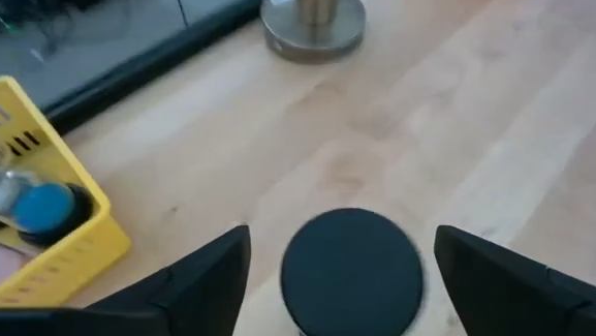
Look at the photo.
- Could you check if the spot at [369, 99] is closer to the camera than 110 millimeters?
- no
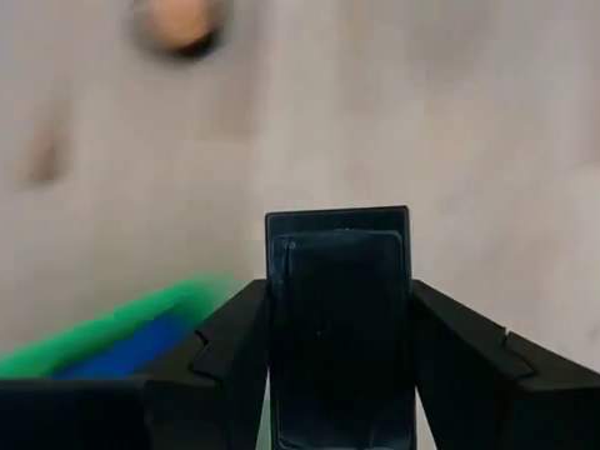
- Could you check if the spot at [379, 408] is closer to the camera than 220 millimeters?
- yes
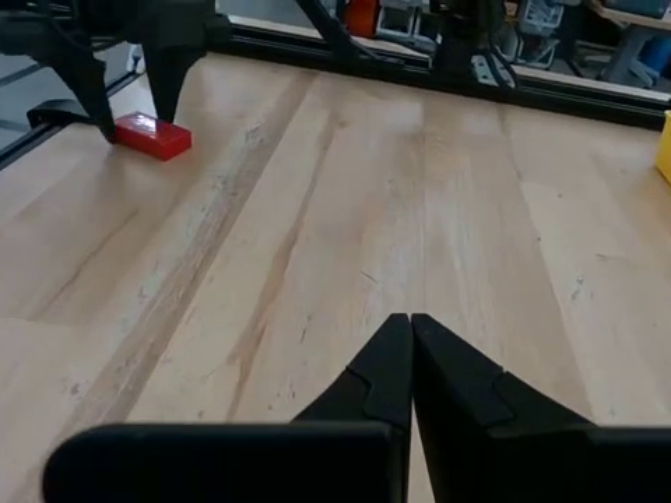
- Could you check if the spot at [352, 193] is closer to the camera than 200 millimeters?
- no
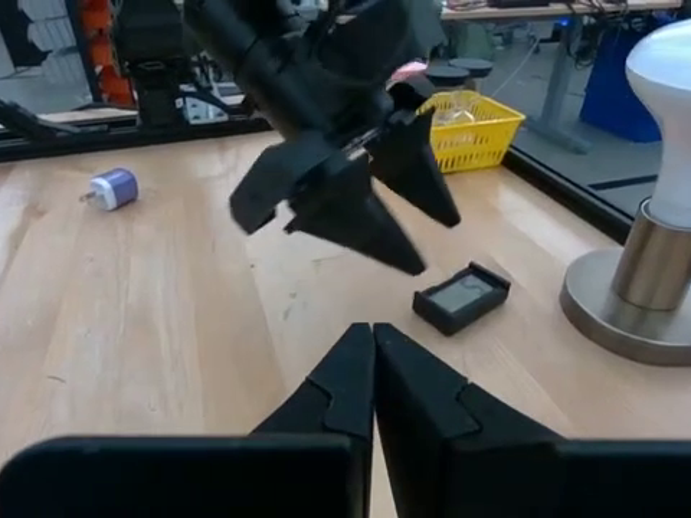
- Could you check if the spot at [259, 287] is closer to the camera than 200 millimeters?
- no
